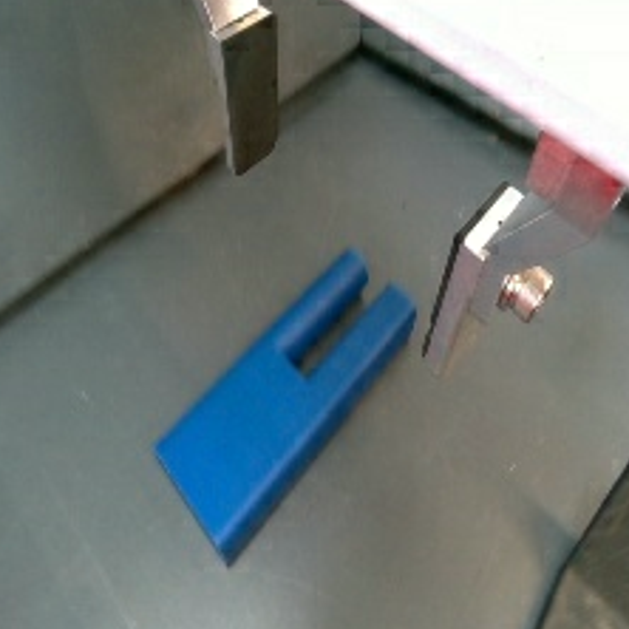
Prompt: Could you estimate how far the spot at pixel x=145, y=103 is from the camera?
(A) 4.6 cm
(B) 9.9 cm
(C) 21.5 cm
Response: C

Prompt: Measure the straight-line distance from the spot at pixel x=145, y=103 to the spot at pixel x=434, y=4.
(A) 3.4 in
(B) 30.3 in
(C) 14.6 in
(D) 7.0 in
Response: D

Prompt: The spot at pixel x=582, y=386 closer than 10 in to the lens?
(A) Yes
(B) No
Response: A

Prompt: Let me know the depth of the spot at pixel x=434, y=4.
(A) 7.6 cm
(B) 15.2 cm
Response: A

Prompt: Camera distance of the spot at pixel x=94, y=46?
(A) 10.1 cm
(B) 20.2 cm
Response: B

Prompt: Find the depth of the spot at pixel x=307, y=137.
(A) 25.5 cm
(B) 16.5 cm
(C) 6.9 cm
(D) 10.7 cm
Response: A

